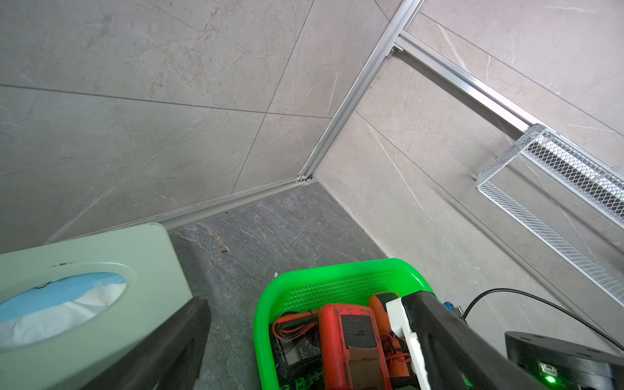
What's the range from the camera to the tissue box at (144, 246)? About 23.1 centimetres.
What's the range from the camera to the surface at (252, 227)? About 44.7 centimetres.
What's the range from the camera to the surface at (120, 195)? About 33.8 centimetres.
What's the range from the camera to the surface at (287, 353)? About 28.1 centimetres.
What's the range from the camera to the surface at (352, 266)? About 37.1 centimetres.
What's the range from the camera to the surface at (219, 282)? About 34.2 centimetres.
